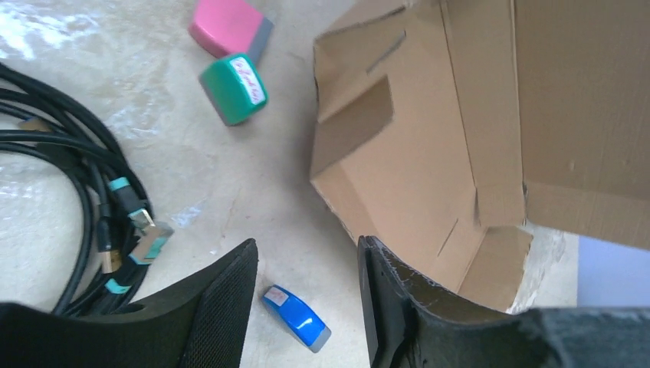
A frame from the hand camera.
What is the distance between the camera and pixel (387, 211)? (Unit: centimeters) Reply in plain English. Answer: Approximately 28.8 cm.
Estimate the distance between the camera and pixel (271, 108). (Unit: centimeters) Reply in plain English. Answer: Roughly 27.7 cm.
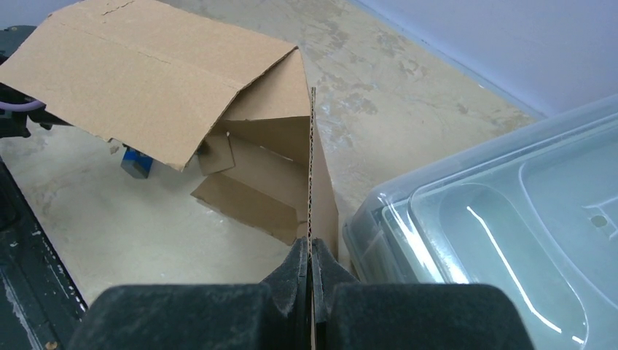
What is the distance between the camera and pixel (517, 302)? (Unit: centimeters) Reply in plain English. Answer: Approximately 21.3 cm.
Estimate the distance between the camera and pixel (58, 20). (Unit: centimeters) Reply in plain English. Answer: Roughly 23.0 cm.
